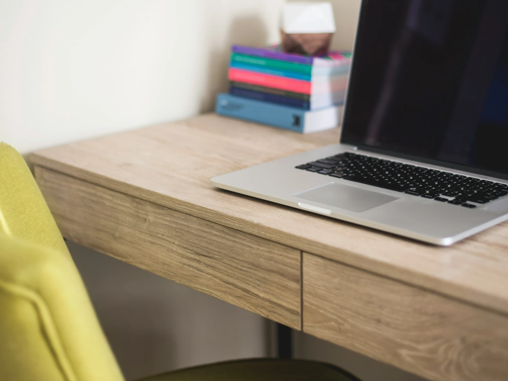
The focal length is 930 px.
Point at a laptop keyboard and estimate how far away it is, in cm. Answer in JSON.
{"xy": [409, 178], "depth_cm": 106.1}
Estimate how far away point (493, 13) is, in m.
1.08
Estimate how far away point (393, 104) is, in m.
1.17
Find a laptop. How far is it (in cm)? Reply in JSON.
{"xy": [445, 108], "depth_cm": 112.5}
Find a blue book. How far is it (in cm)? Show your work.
Location: (278, 113)
Edges: (215, 105), (338, 122)
Span in pixels = √((338 − 215)² + (122 − 105)²) = 124 px
Physical span ≈ 17.8 cm
Depth = focal length × physical span / span in pixels = 930 × 17.8 / 124 = 133.5 cm
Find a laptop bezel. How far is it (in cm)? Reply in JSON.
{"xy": [459, 165], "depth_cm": 110.4}
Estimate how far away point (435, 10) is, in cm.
113.0
